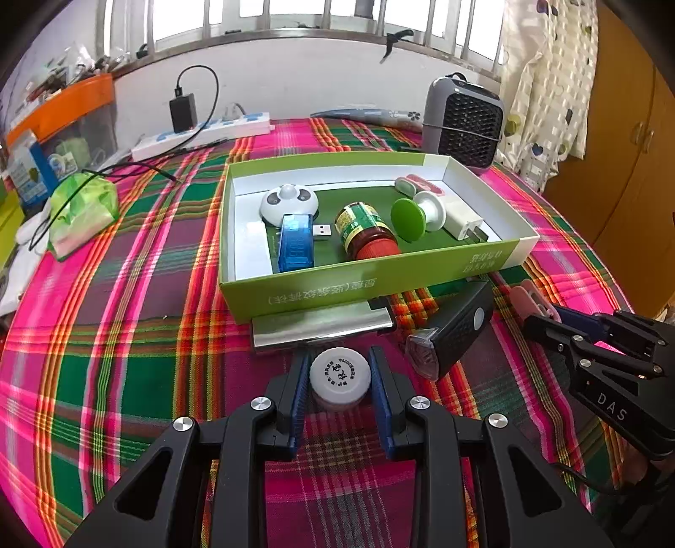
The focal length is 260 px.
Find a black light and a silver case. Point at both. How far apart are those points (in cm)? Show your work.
Black light: pixel (453, 333), depth ≈ 11.7 cm
Silver case: pixel (320, 324), depth ≈ 13.4 cm
Offset in the image plane ≈ 6.5 cm
Depth offset = 13.4 − 11.7 = 1.7 cm
Distance = √(offset in the image plane² + depth offset²) = √(6.5² + 1.7²) = 6.7 cm
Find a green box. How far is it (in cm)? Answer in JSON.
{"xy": [337, 291], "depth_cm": 13.9}
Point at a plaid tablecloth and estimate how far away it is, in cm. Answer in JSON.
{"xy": [125, 337], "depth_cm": 12.3}
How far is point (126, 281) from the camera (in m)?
0.15
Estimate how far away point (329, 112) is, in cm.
43.8
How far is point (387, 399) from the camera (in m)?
0.08
